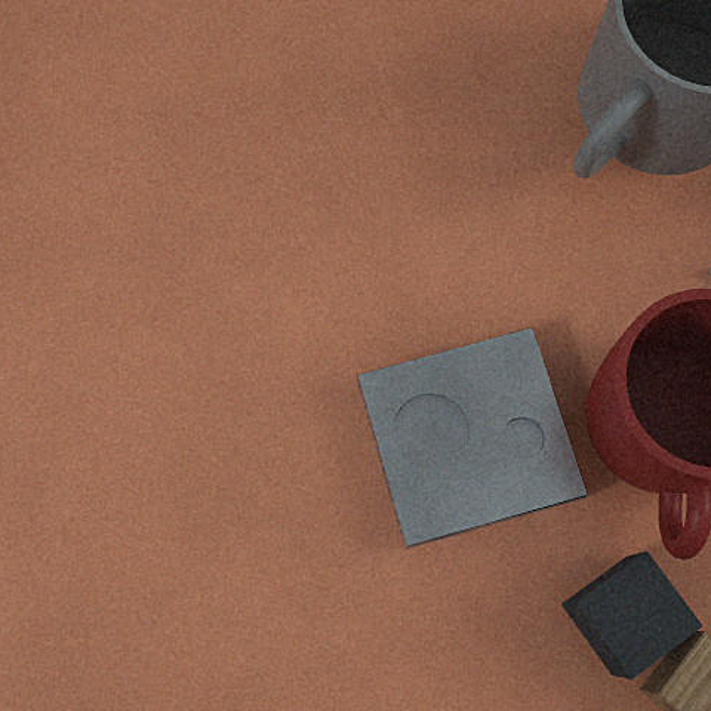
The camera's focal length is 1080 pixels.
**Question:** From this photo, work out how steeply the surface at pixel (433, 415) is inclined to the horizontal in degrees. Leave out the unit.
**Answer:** 0

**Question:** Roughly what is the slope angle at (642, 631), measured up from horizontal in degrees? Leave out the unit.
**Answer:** 0

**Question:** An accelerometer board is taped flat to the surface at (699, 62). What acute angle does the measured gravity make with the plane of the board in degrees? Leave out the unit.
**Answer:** 90

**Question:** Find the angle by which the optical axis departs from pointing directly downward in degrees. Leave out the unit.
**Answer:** 14

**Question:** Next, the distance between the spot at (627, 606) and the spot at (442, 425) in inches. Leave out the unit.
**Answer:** 4

